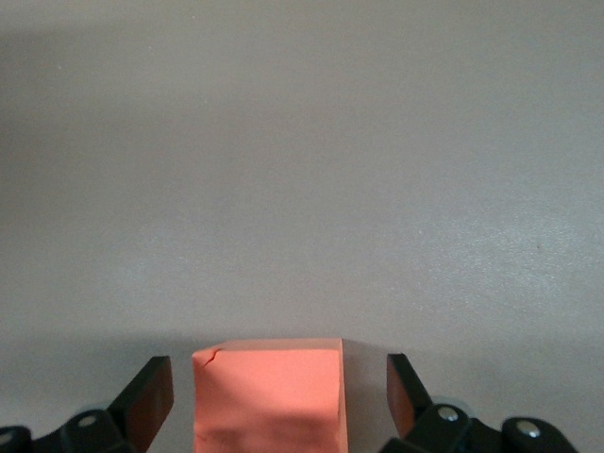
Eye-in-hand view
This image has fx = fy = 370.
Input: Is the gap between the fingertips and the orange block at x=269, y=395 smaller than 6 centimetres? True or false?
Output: True.
